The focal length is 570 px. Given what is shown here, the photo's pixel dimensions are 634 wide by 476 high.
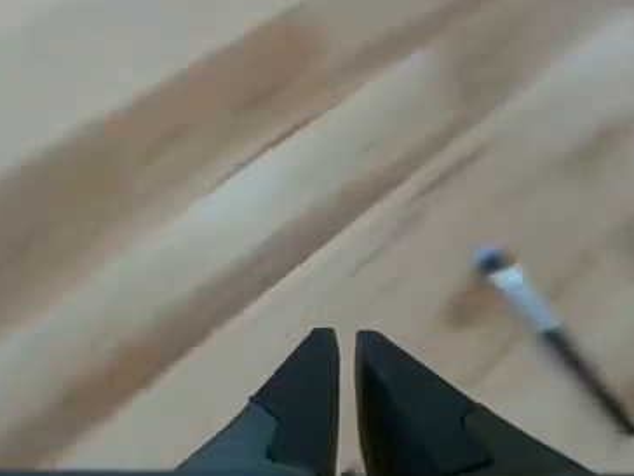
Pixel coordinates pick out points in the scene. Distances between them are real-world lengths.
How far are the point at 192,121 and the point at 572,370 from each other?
8.64 inches

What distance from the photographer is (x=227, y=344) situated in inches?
8.38

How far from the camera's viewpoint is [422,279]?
25.2 cm

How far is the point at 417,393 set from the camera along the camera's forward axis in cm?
7.7

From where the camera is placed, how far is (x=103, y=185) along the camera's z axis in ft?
0.66

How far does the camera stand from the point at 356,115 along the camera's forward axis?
246 millimetres

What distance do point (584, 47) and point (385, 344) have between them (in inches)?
10.89

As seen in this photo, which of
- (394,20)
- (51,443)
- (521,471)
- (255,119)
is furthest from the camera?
(394,20)

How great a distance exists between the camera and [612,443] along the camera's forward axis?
291 mm

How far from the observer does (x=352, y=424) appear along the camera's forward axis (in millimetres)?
231

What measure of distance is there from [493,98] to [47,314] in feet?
0.72

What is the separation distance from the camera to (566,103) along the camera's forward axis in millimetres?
300

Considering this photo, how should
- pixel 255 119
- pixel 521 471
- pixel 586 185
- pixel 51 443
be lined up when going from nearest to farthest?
pixel 521 471 < pixel 51 443 < pixel 255 119 < pixel 586 185

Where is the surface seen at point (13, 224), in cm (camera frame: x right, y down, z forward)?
(-10.2, -0.5, 18.6)

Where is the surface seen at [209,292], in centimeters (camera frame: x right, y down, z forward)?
(-4.1, 2.1, 21.2)

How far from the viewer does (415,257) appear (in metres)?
0.25

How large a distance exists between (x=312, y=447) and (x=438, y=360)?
0.20m

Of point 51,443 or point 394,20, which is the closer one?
point 51,443

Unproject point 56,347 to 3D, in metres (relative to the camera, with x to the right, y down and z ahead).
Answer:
(-0.089, 0.037, 0.188)

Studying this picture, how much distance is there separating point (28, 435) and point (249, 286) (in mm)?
92

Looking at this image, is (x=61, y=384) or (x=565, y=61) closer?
(x=61, y=384)

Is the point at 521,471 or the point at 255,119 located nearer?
the point at 521,471
